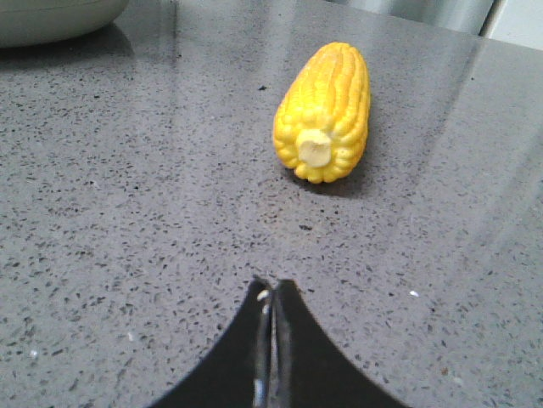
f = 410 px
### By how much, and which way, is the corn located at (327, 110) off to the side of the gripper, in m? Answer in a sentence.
The side offset from the fingertips to the corn located at (327, 110) works out to 0.027 meters to the right.

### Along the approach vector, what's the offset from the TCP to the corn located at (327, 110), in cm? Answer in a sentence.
Counting only the direction the gripper points, the corn located at (327, 110) is ahead of the jaw tips by 11.3 centimeters.

